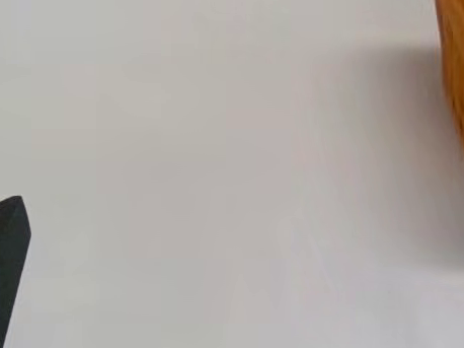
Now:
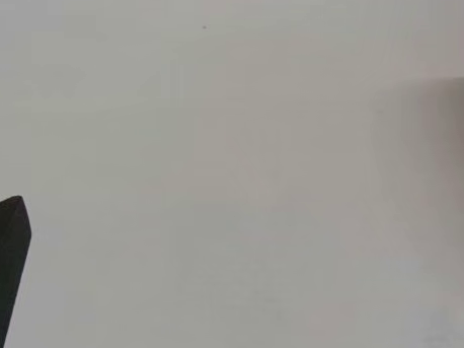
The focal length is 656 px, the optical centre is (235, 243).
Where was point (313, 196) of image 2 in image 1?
[249, 153]
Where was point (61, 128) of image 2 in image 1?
[2, 70]
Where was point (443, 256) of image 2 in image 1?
[365, 216]
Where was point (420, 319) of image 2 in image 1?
[342, 273]
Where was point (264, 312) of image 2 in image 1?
[199, 262]
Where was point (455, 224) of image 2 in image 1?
[378, 187]
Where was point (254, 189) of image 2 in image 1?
[193, 143]
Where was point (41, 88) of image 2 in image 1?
out of view
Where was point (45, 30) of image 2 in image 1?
out of view
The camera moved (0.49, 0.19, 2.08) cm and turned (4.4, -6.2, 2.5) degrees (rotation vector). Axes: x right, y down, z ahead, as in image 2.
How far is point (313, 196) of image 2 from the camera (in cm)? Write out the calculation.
In image 1: (249, 153)
Lens distortion: small
Corrected for the turn = (249, 153) rotated by (-4.4, 6.2, -2.5) degrees = (317, 201)
Parallax in y = 201 - 196 = 5 px, too small to triangulate
Estimated depth ≈ 39.8 cm
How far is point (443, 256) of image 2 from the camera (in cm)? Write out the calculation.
In image 1: (365, 216)
Lens distortion: small
Corrected for the turn = (365, 216) rotated by (-4.4, 6.2, -2.5) degrees = (440, 259)
Parallax in x = 440 - 443 = -3 px, too small to triangulate
Estimated depth ≈ 36.2 cm
